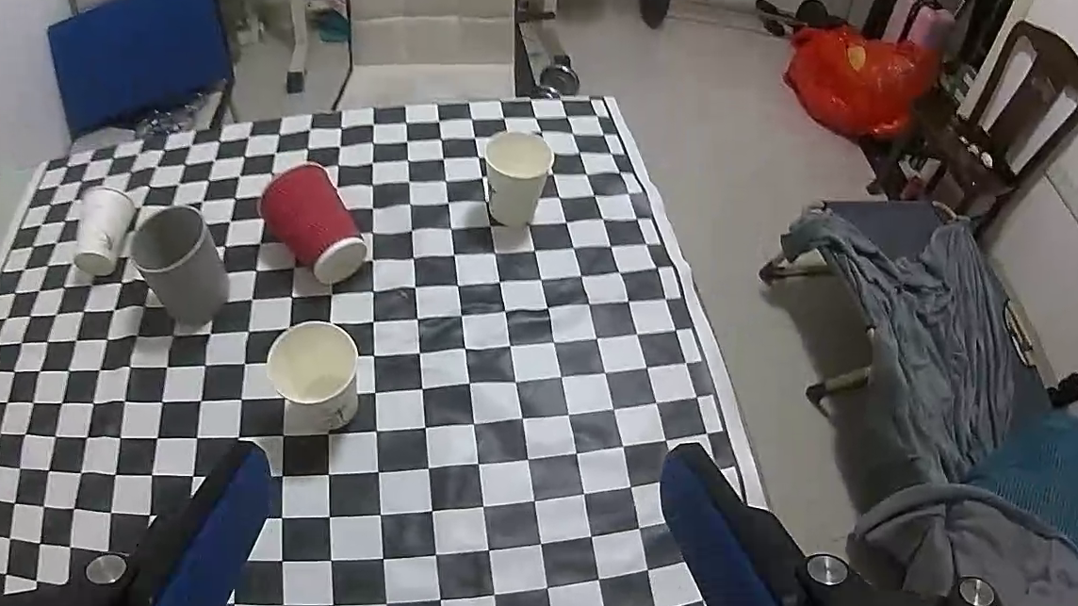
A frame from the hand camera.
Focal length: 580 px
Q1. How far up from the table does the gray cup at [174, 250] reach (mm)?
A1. ~104 millimetres

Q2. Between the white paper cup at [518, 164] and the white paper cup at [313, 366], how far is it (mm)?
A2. ~308 millimetres

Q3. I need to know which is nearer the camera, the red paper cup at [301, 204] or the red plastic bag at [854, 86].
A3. The red paper cup

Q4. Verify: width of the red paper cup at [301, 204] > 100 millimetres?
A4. No

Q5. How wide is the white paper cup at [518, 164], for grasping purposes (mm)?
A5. ~64 millimetres

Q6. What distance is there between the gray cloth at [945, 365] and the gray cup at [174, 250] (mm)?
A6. ~1703 millimetres

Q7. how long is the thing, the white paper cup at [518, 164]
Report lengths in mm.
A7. ~105 millimetres

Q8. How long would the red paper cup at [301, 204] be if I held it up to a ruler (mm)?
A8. ~132 millimetres

